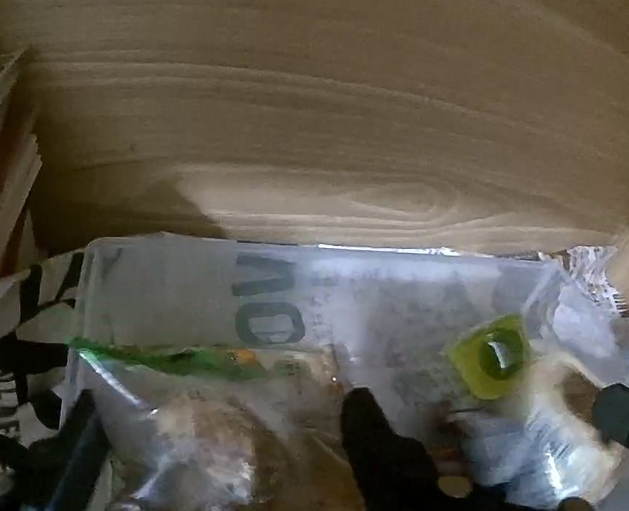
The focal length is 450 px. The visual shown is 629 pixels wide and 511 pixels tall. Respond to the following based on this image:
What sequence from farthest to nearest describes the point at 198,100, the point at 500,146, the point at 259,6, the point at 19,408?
the point at 500,146, the point at 198,100, the point at 259,6, the point at 19,408

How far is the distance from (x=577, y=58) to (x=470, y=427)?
0.239 meters

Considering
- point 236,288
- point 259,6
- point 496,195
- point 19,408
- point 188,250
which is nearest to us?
point 19,408

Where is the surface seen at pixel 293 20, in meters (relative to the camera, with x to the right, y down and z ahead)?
(-0.006, -0.110, 0.191)

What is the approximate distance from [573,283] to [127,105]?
1.273 feet

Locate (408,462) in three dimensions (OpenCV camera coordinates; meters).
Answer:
(0.021, 0.042, 0.086)

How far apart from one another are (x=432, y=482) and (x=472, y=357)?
0.162m

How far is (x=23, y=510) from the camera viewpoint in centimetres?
6.1

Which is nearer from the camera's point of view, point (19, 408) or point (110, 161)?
point (19, 408)

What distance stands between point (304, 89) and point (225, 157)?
55 mm

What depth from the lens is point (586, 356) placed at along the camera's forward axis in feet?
1.003

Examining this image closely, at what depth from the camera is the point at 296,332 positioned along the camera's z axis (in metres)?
0.256

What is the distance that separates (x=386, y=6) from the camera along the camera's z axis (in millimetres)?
196

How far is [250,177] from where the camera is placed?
245 millimetres

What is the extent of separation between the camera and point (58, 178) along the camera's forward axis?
0.676 ft

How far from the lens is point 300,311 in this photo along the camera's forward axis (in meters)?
0.266

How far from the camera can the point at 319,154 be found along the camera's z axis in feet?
0.811

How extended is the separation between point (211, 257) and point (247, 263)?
2.4 centimetres

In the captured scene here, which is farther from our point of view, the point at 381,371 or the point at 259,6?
the point at 381,371

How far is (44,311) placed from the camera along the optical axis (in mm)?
155

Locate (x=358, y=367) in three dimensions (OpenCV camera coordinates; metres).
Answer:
(0.025, 0.061, 0.243)

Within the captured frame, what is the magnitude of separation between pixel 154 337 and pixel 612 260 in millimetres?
442

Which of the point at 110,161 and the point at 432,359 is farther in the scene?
the point at 432,359
